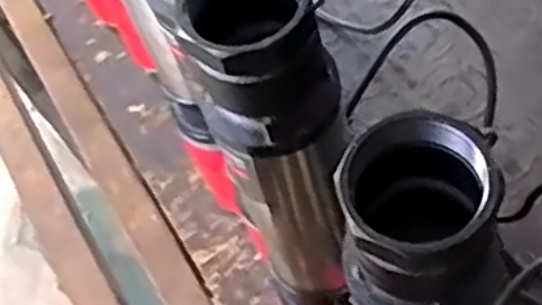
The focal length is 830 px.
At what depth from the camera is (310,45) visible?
344 mm

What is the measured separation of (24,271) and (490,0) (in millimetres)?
1126

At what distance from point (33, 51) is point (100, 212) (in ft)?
2.486

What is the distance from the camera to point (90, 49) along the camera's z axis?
0.919 metres

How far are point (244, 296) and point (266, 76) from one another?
43.5 centimetres

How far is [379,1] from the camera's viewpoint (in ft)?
2.997

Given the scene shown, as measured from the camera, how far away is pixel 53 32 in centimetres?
95.4

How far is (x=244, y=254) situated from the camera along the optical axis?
769 millimetres

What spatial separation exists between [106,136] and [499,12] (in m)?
0.419

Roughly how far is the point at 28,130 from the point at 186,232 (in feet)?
0.791

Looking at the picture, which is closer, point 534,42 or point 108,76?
point 534,42

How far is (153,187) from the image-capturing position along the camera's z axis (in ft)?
2.700

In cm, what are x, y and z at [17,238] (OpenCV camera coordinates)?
(-48.8, 16.7, 170.4)

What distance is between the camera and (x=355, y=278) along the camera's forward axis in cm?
33.3

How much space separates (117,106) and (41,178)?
10.1 cm

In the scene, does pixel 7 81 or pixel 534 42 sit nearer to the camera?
pixel 534 42

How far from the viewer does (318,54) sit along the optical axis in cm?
35.6

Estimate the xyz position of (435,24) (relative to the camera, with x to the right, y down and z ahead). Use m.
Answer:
(0.167, -0.131, 0.835)

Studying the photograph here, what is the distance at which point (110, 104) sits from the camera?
0.876m

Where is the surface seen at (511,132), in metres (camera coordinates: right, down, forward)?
(0.228, -0.018, 0.772)
